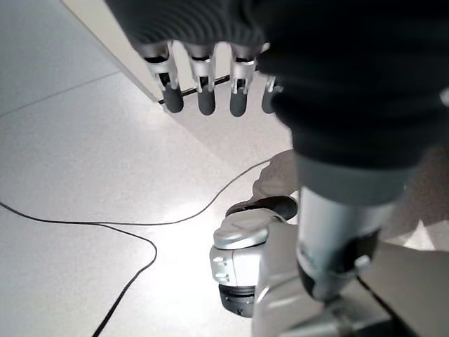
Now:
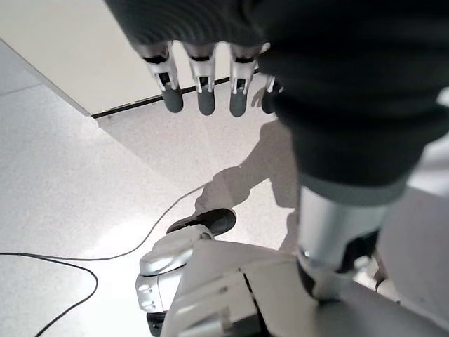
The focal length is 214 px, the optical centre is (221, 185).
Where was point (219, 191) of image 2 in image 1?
[279, 176]
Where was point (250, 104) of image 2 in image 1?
hidden
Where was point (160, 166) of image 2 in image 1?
[220, 150]
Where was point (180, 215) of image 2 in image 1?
[237, 196]
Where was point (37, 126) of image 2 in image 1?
[113, 112]
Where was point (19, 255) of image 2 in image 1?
[102, 226]
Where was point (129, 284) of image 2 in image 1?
[191, 259]
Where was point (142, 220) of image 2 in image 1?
[202, 201]
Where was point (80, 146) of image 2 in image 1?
[149, 130]
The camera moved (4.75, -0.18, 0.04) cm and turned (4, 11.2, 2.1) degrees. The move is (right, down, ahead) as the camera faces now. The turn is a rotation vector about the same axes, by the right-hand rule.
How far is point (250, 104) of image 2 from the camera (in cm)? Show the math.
In image 1: hidden, so can't triangulate
Depth by eye ≈ 68.1 cm
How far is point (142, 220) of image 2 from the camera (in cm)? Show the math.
In image 1: (202, 201)
Lens distortion: small
With the camera's turn undone = (202, 201) rotated by (-4, -11.2, -2.1) degrees = (159, 219)
Disparity in x = 159 - 142 = 17 px
Pixels from centre = 159 - 221 = -62 px
Depth = (focal length × move right - pixels from centre × move ahead) / disparity = (214 × 4.75 - (-62) × 0.04) / 17 = (1016.5 - (-2.48)) / 17 = 1018.98 / 17 = 59.9 cm
